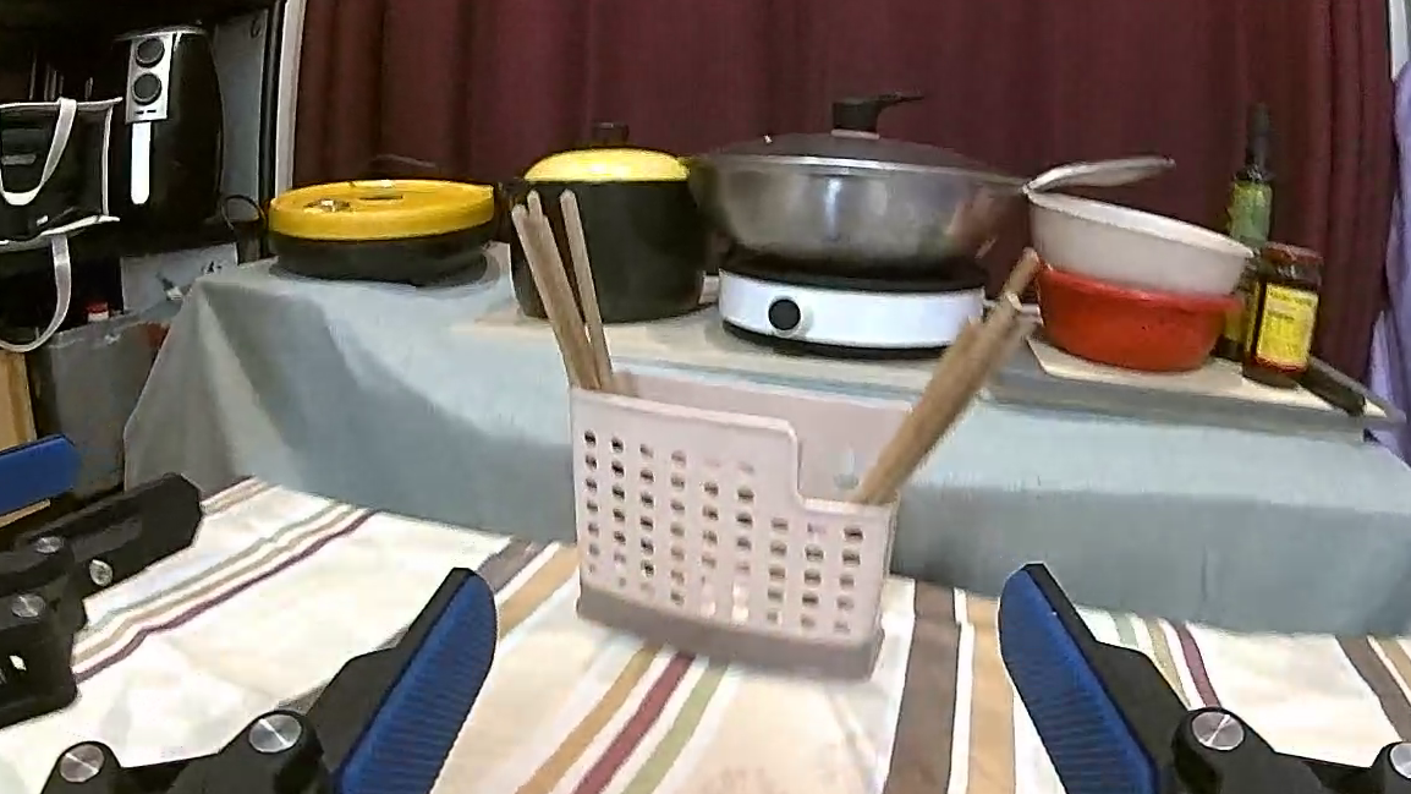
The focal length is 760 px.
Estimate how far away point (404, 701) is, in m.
0.086
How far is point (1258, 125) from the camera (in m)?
0.604
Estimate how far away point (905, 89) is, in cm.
95.9
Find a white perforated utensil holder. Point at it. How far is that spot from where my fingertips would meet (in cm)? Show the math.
Where the fingertips would meet: pixel (755, 590), depth ≈ 12.9 cm
White perforated utensil holder: pixel (724, 543), depth ≈ 39.7 cm
Forward = object depth − fingertip depth = 39.7 − 12.9 = 26.8 cm
Right of the fingertips ≈ -1.5 cm
Down from the fingertips ≈ 5.0 cm
Distance = √(forward² + right² + down²) = √(26.8² + (-1.5)² + 5.0²) = 27.3 cm
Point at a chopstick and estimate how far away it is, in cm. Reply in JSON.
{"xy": [989, 339], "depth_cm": 29.7}
